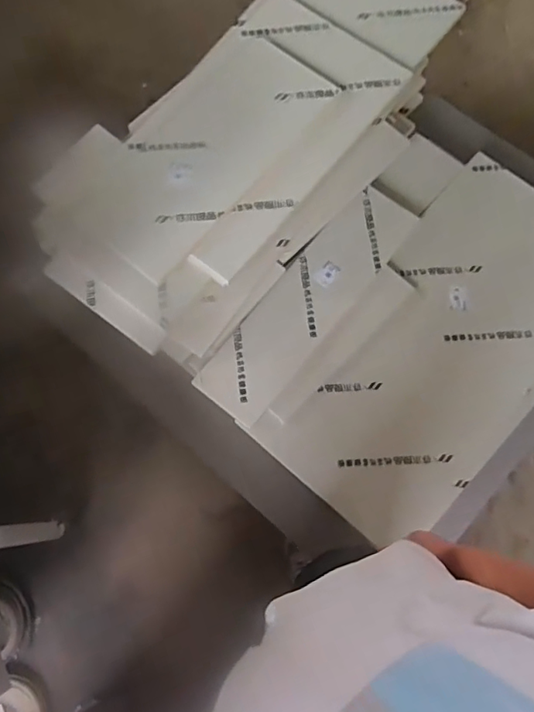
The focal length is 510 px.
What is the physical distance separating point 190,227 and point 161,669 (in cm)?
110.1

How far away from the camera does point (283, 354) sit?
1096 millimetres

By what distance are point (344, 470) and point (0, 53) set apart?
2376 millimetres

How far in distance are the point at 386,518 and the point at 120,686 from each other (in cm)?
85.3

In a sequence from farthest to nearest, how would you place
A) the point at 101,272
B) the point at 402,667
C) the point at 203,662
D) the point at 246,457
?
the point at 203,662 → the point at 246,457 → the point at 101,272 → the point at 402,667

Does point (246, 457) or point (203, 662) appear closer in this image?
point (246, 457)

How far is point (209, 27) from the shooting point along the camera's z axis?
92.99 inches

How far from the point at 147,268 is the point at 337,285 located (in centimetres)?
42.3

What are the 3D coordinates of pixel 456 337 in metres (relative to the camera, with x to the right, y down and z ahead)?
(0.423, -0.039, 1.175)

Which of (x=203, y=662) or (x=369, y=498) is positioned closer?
(x=369, y=498)

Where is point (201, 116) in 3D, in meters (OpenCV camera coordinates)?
(-0.137, -0.490, 1.077)

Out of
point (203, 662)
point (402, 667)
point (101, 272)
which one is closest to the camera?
point (402, 667)

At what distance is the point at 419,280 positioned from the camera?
3.936 feet

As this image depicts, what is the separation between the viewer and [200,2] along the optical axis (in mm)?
2316

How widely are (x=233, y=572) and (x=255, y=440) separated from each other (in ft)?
1.805

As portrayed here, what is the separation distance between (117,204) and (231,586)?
1.047m

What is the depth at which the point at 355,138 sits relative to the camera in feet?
3.679

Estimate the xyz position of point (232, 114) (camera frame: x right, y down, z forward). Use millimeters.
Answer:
(-73, -493, 1077)

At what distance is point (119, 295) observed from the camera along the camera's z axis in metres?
1.012

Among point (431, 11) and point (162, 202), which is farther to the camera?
point (431, 11)

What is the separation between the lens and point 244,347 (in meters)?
1.096

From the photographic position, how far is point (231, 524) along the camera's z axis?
4.795 ft

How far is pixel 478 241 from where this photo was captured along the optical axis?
1.228m
